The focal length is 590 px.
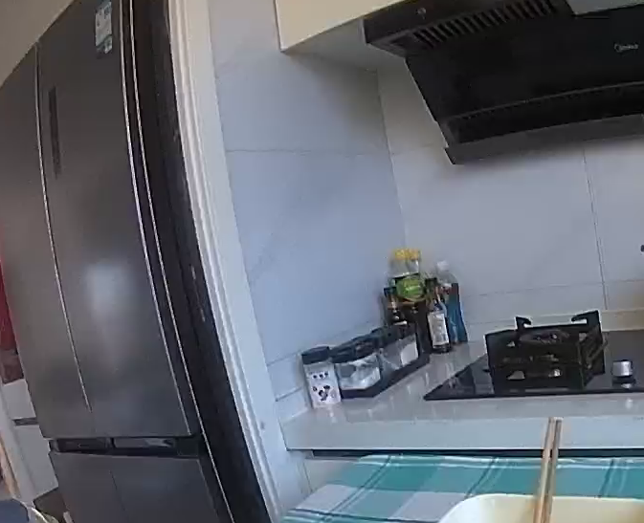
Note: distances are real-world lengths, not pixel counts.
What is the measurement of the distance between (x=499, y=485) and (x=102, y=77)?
3.638 feet

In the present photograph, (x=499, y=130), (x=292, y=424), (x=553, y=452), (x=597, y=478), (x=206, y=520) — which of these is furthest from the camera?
(x=499, y=130)

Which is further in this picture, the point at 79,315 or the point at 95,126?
the point at 79,315

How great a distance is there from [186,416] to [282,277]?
32.6cm

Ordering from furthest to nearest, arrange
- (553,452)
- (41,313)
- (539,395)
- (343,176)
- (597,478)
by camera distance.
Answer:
1. (41,313)
2. (343,176)
3. (539,395)
4. (597,478)
5. (553,452)

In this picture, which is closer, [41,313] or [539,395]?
[539,395]

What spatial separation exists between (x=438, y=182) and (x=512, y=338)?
509 millimetres

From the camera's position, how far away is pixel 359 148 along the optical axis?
1.398 m

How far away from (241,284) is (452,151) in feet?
1.907

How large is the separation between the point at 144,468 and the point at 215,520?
246mm

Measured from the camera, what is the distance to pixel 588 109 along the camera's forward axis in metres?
1.103

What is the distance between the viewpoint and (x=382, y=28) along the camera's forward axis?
1.074 m

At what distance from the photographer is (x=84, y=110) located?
48.31 inches

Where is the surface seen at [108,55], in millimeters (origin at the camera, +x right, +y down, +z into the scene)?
(-471, -459, 1155)

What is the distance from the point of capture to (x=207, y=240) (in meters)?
0.996

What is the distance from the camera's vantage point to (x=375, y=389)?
3.587 ft

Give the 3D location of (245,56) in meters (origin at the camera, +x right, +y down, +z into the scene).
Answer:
(-0.169, -0.410, 1.119)

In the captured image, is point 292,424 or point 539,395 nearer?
point 539,395

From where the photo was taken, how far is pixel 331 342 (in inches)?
47.02

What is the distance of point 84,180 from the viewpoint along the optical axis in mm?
1247

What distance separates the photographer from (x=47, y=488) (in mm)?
2348

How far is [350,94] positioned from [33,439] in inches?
80.32

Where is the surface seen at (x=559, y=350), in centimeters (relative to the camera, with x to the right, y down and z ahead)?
(41.4, 14.9, 96.4)
